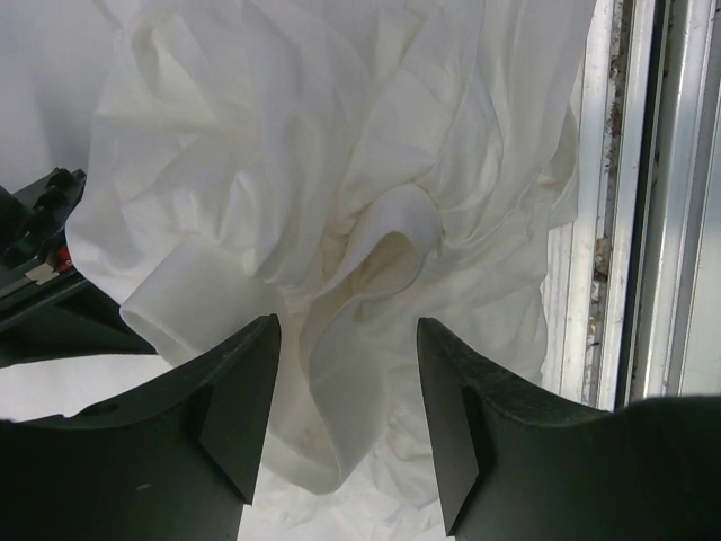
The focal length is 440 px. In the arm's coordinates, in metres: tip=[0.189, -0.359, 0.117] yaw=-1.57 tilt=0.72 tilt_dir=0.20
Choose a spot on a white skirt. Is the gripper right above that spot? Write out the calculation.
White skirt: at (338, 168)
Where the gripper would land: (347, 324)
Error right in the image ≈ -0.003 m
Error up in the image ≈ 0.051 m
Image right, in the arm's axes = (cos(yaw), sin(yaw)) = (cos(-1.57), sin(-1.57)) = (0.001, -1.000)
Image up, in the arm's axes = (-sin(yaw), cos(yaw)) = (1.000, 0.001)
Move = error right × image right + error up × image up = -0.003 × (0.001, -1.000) + 0.051 × (1.000, 0.001) = (0.051, 0.003) m
New position = tip + move = (0.189, -0.359) + (0.051, 0.003) = (0.240, -0.356) m
Length of the move = √(0.051² + 0.003²) = 0.051 m
Lined up (within 0.02 m)? 0.051 ≥ 0.02, so no
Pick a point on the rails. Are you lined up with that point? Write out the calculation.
Rails: at (653, 204)
Where the gripper would land: (347, 324)
Error right in the image ≈ 0.139 m
Error up in the image ≈ 0.037 m
Image right, in the arm's axes = (cos(yaw), sin(yaw)) = (cos(-1.57), sin(-1.57)) = (0.001, -1.000)
Image up, in the arm's axes = (-sin(yaw), cos(yaw)) = (1.000, 0.001)
Move = error right × image right + error up × image up = 0.139 × (0.001, -1.000) + 0.037 × (1.000, 0.001) = (0.037, -0.139) m
New position = tip + move = (0.189, -0.359) + (0.037, -0.139) = (0.226, -0.498) m
Length of the move = √(0.037² + (-0.139)²) = 0.144 m
Lined up (within 0.02 m)? 0.144 ≥ 0.02, so no
